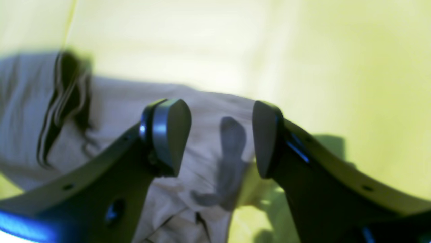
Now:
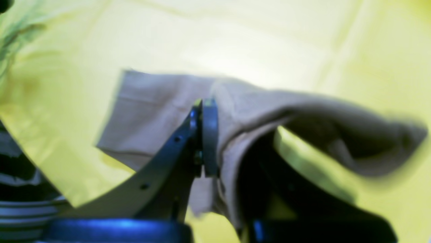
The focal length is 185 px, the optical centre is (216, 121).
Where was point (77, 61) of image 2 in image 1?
out of view
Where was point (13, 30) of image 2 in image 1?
out of view
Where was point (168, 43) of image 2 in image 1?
[60, 18]
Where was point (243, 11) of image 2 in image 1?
out of view
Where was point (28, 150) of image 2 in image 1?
out of view
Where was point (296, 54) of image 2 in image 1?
out of view
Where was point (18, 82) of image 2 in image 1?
out of view
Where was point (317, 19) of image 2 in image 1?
out of view
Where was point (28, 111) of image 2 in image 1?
out of view
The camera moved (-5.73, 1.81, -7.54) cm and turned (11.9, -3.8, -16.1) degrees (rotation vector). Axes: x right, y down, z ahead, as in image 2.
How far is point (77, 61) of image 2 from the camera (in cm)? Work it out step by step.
Same point in image 1: out of view, so can't triangulate
Estimated depth ≈ 38.5 cm
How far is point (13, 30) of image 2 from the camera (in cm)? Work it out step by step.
Same point in image 1: out of view, so can't triangulate
Estimated depth ≈ 44.6 cm
